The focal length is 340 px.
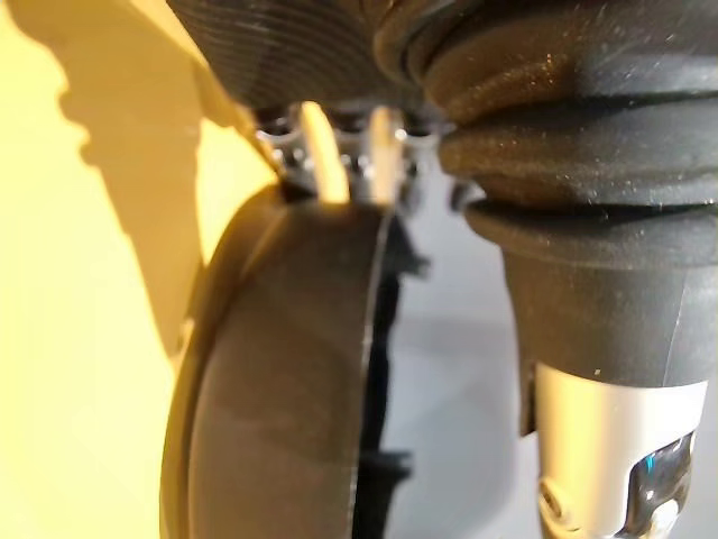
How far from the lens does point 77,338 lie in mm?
118

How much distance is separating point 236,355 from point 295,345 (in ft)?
0.051

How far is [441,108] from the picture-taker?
0.222ft

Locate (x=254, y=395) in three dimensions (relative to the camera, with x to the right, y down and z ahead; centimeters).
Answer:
(-2.7, 2.8, 8.1)

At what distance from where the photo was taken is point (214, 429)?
83mm

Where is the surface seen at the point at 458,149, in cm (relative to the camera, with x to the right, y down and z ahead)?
(1.6, -2.3, 6.1)

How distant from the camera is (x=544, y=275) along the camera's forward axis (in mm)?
55

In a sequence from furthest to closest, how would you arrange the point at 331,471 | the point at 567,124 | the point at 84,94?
the point at 84,94, the point at 331,471, the point at 567,124

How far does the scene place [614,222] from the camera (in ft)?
0.153

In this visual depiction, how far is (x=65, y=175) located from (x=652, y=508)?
0.171 metres

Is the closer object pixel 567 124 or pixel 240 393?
pixel 567 124

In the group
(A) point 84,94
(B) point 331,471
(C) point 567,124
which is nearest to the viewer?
(C) point 567,124

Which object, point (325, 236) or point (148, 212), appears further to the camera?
point (148, 212)

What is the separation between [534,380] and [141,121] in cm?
14.9

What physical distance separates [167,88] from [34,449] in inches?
5.24

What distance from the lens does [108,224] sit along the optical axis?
121 millimetres

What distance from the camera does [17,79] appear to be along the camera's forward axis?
0.097m

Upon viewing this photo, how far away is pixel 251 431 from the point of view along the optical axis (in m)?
0.080

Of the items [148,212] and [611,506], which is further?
[148,212]

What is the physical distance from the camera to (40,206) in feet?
0.349

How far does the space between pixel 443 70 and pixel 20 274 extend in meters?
0.134

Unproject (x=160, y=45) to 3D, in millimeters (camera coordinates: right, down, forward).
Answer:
(-75, -84, 124)

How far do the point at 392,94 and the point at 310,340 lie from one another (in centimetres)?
6.6
